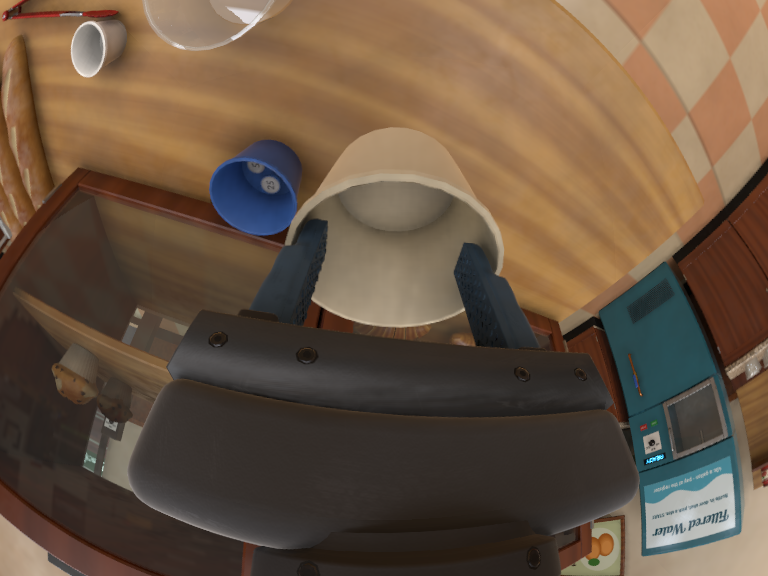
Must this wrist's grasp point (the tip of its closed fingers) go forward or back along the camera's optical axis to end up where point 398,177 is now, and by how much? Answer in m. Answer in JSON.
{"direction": "back", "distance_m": 0.052}

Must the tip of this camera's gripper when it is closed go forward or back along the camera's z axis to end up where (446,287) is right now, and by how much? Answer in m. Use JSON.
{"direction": "forward", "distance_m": 0.024}

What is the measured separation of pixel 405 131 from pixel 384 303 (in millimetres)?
103

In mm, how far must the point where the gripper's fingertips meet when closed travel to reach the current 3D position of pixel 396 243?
59

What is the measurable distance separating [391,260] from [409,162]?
9.5 cm

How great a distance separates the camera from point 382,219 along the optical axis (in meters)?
0.207

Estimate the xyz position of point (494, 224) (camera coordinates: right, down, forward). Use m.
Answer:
(0.045, -0.026, 0.113)

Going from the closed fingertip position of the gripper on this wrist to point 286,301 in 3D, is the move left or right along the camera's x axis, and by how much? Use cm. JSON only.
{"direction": "left", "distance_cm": 3.6}

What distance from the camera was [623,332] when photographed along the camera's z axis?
5.211ft

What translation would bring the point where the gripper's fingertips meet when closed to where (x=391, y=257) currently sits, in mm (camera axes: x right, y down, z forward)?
(0, 0, 51)

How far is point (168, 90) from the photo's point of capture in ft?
0.666

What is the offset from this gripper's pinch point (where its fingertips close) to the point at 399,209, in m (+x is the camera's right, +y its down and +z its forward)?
(0.005, -0.033, 0.048)

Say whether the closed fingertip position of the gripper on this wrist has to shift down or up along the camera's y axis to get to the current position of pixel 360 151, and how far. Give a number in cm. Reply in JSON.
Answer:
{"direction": "up", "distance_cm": 4.4}

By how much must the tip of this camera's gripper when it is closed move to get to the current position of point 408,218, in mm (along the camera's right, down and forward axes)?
(12, -28, 54)

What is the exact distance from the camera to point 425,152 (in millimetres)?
126

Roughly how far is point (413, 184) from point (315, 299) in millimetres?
95

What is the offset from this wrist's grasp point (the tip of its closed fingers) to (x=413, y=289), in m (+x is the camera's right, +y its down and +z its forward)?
(0.013, 0.022, 0.036)

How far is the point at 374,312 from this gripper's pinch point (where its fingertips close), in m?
0.047

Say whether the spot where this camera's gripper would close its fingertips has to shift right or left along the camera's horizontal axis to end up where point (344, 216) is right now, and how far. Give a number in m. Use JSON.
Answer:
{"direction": "left", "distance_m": 0.032}

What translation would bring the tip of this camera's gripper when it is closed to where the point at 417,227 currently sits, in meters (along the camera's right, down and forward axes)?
(0.019, -0.023, 0.060)
